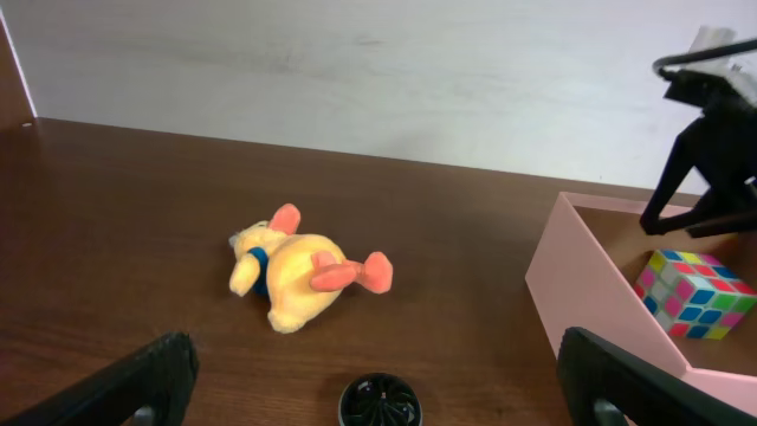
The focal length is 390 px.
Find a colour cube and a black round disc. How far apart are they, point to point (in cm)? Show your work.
Colour cube: at (698, 299), depth ≈ 32.0 cm
Black round disc: at (380, 402), depth ≈ 23.8 cm
Gap across the image ≈ 27.3 cm
Depth gap = 32.0 - 23.8 = 8.2 cm
Straight-line distance = √(gap across the image² + depth gap²) = √(27.3² + 8.2²) = 28.5 cm
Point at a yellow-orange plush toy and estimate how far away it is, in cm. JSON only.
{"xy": [296, 268], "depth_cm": 29.4}
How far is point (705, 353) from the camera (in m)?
0.328
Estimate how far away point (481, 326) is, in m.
0.332
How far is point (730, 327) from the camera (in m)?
0.334
